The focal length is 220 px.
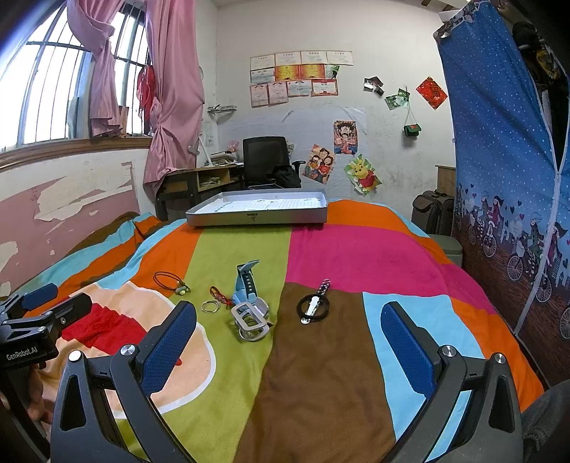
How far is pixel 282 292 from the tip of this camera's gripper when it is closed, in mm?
254

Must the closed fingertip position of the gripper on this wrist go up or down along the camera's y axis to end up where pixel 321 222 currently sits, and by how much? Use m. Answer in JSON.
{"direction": "up", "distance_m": 0.075}

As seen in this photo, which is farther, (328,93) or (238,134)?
(238,134)

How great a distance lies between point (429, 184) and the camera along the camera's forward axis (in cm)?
204.3

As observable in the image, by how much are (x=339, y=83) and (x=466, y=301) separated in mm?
2391

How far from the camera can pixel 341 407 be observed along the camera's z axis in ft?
0.57

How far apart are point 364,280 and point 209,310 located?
28.5 centimetres

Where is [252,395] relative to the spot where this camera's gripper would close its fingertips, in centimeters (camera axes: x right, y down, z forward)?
(-4.0, 14.0, 7.0)

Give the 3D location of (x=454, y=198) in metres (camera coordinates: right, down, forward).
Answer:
(1.000, -0.244, 1.003)

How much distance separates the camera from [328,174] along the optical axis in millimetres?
2228

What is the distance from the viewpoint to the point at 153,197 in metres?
1.31

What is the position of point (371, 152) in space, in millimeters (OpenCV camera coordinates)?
(895, -926, 2067)

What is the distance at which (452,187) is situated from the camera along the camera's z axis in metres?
1.18

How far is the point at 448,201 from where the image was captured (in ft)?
3.55

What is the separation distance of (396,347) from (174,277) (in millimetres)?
431

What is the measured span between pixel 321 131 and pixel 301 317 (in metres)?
2.19

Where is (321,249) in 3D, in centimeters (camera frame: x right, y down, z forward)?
(6.9, 2.0, 43.2)

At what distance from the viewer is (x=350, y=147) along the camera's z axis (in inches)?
82.38

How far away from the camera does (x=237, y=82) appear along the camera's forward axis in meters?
2.00

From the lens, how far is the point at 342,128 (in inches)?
80.18

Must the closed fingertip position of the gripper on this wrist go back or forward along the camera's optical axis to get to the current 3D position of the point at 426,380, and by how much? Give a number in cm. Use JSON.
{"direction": "back", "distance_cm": 7.5}

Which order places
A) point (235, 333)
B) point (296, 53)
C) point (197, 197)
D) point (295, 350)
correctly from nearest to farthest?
1. point (295, 350)
2. point (235, 333)
3. point (197, 197)
4. point (296, 53)

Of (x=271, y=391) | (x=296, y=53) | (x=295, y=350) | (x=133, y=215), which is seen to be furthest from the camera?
(x=296, y=53)

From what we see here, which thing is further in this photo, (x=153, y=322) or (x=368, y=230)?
(x=368, y=230)

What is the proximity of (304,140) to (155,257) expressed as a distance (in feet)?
6.83

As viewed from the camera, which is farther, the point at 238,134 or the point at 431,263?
the point at 238,134

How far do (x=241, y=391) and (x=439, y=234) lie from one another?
1428 mm
